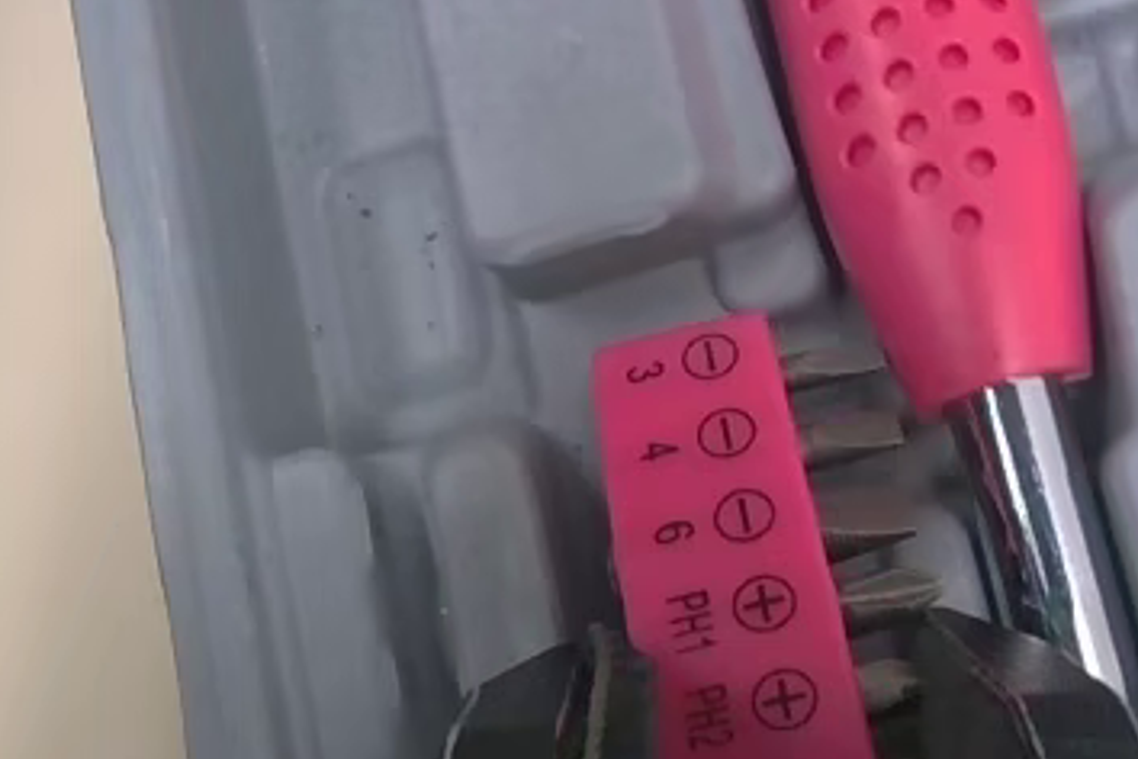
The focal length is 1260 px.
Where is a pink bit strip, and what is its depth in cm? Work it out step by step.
Pixel: (734, 545)
Edges: (630, 637), (838, 595)
Size in pixels = √((838 - 630)² + (637 - 595)²) = 212 px
True size ≈ 1.6 cm
Depth = focal length · true size / size in pixels = 1260 · 1.6 / 212 = 9.5 cm
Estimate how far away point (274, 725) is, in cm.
10.8
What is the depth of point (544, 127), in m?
0.110
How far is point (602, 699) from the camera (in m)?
0.084
